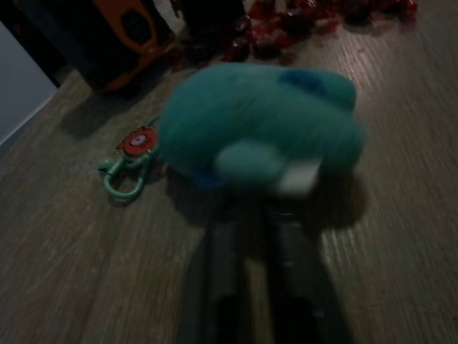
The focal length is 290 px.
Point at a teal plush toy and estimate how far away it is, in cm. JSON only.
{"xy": [242, 125], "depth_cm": 10.4}
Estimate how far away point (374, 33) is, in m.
0.19
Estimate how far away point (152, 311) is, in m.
0.11
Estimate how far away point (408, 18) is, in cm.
19.0
